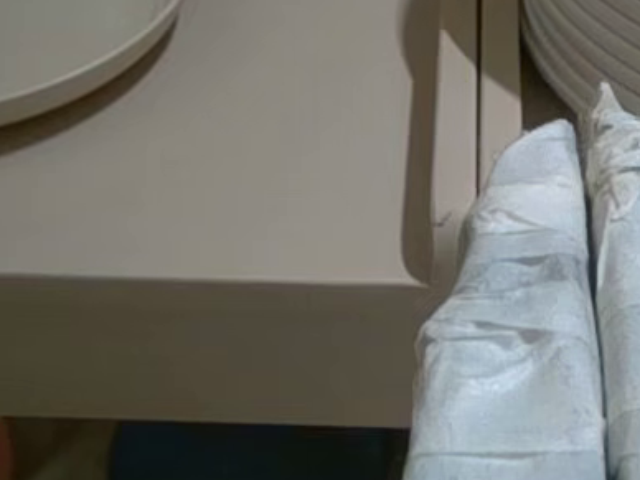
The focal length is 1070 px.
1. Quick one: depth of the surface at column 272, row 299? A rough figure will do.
37 centimetres
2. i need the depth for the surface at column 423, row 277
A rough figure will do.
36 centimetres
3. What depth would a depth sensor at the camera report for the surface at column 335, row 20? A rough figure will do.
46 centimetres
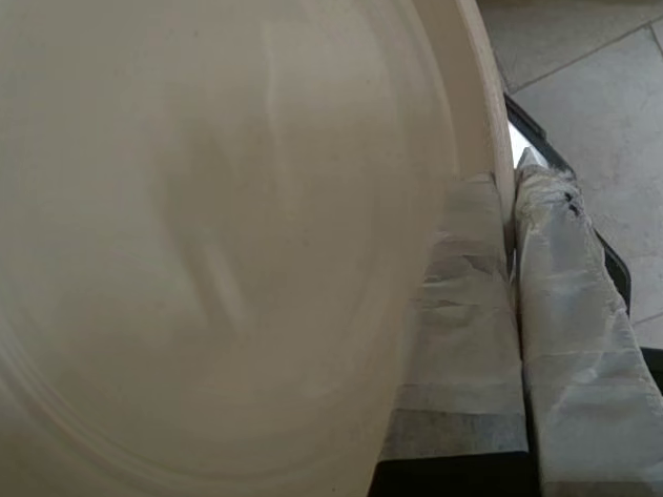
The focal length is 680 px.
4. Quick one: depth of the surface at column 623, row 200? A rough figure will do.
79 centimetres
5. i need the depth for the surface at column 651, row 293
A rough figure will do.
79 centimetres
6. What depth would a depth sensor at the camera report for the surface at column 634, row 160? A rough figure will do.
77 centimetres
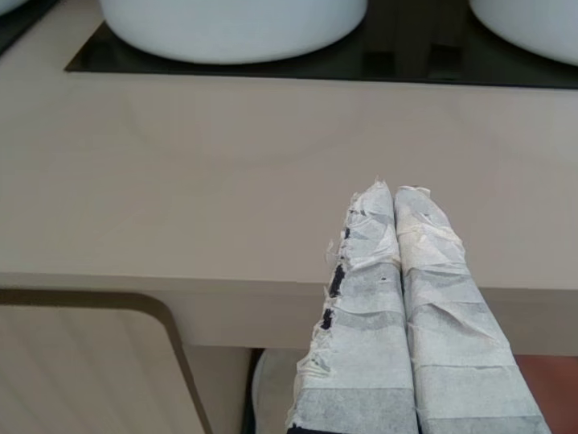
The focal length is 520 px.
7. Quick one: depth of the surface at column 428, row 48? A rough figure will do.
61 centimetres
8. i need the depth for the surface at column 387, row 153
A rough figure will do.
47 centimetres
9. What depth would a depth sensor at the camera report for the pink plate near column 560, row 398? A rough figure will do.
71 centimetres
